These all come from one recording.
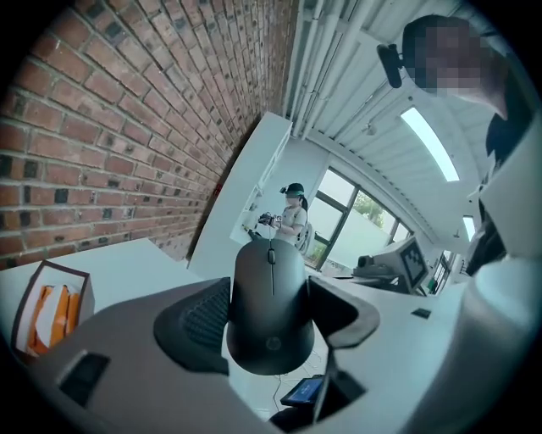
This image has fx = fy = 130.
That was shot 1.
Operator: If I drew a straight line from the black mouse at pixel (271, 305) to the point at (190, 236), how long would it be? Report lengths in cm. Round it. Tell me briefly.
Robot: Close to 114cm.
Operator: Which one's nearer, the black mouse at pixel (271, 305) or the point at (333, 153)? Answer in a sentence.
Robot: The closer one is the black mouse at pixel (271, 305).
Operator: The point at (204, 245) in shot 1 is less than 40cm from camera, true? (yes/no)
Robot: No
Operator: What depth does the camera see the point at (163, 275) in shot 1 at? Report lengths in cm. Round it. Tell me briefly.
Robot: Close to 35cm.
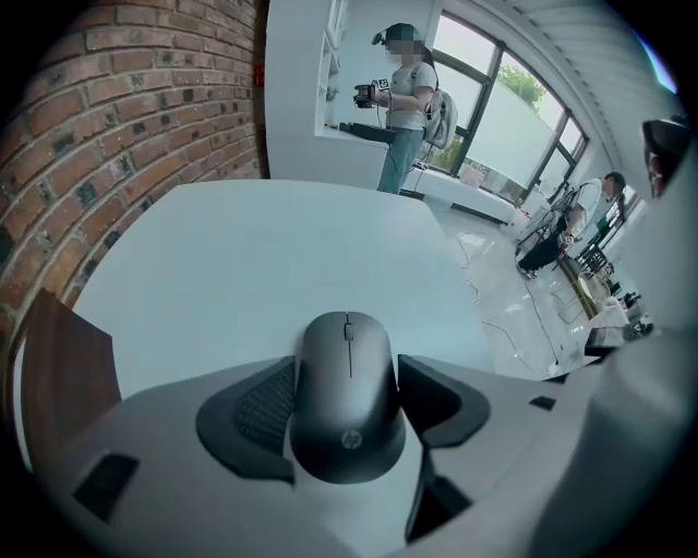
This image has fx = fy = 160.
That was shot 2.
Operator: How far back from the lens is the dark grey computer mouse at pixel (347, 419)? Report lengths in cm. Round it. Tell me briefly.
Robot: About 6cm from the camera.
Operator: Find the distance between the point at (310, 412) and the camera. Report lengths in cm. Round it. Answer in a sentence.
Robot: The camera is 7cm from the point at (310, 412).
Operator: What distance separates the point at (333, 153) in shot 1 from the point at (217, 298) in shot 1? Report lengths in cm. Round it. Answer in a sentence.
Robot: They're about 290cm apart.
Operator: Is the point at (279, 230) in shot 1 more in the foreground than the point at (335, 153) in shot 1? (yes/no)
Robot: Yes
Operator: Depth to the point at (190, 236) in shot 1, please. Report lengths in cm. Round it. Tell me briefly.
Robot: Close to 99cm.
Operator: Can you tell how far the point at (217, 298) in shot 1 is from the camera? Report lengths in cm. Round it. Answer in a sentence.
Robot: It's about 8cm away.
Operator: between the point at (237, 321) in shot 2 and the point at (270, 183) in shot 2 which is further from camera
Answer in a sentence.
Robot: I think the point at (270, 183) in shot 2.
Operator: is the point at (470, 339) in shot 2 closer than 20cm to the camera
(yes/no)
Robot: Yes
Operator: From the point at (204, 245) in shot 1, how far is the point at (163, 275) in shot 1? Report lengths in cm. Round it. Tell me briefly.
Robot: Close to 72cm.
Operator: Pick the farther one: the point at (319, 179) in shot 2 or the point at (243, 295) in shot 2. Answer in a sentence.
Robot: The point at (319, 179) in shot 2 lies farther out.
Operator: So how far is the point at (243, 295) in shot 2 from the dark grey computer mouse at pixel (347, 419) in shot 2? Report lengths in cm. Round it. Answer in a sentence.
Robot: My estimate is 14cm.
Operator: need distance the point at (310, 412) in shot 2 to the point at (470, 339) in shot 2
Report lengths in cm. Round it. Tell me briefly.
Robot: Around 16cm.
